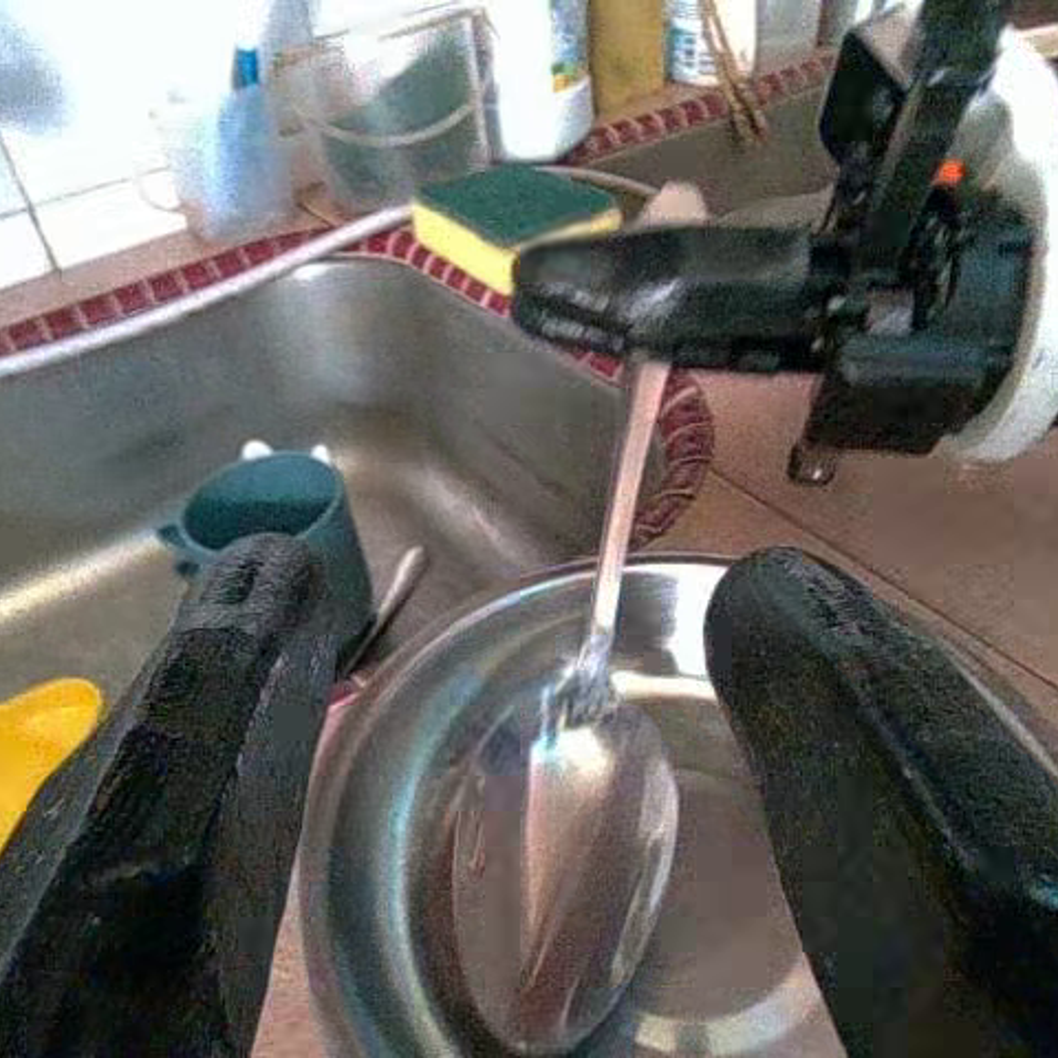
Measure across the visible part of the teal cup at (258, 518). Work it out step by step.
True size ≈ 9.4 cm
Endpoints: (197, 490), (367, 569)
Size in pixels = sqrt((367 - 197)^2 + (569 - 490)^2) = 187 px
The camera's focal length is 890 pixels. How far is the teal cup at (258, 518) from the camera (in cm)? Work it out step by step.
Distance = focal length * true size / size in pixels = 890 * 9.4 / 187 = 44.7 cm
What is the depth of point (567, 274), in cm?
19.7
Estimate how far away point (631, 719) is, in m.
0.21
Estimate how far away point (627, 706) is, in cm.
21.8
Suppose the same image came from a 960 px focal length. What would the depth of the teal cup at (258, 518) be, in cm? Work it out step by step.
Distance = focal length * true size / size in pixels = 960 * 9.4 / 187 = 48.3 cm
